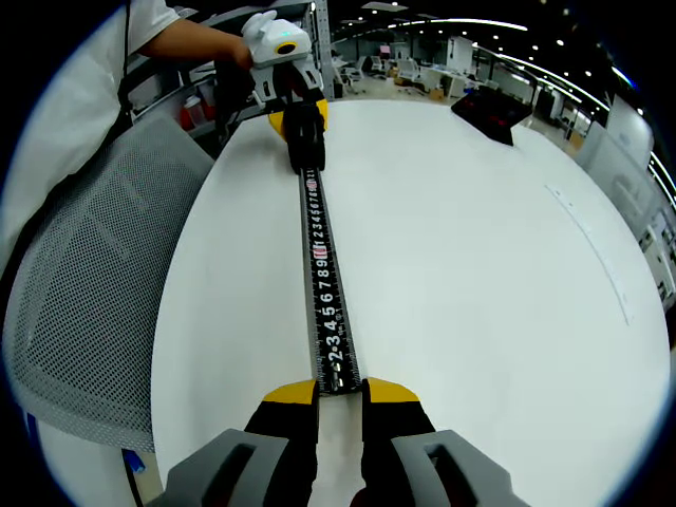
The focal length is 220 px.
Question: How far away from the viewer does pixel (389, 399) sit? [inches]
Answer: That's 3.3 in.

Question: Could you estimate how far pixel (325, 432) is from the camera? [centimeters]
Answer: Around 10.8 cm.

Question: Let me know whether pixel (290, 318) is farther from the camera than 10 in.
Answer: no

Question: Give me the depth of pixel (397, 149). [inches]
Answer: Maybe 11.3 in.

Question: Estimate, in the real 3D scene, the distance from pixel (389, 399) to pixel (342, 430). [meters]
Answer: Roughly 0.051 m in a straight line.

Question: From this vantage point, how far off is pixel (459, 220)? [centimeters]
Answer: It's 20.1 cm away.

